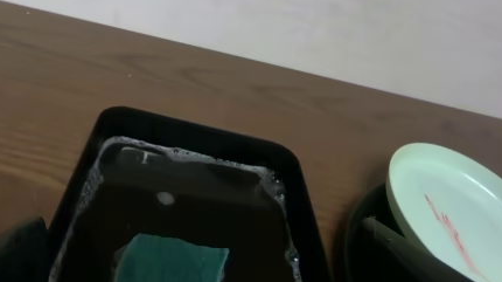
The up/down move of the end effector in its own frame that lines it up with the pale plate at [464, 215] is 20 cm down.
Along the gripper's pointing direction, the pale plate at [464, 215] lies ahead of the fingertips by 22 cm.
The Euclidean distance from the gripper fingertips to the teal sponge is 18 cm.
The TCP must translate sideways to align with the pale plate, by 27 cm right.
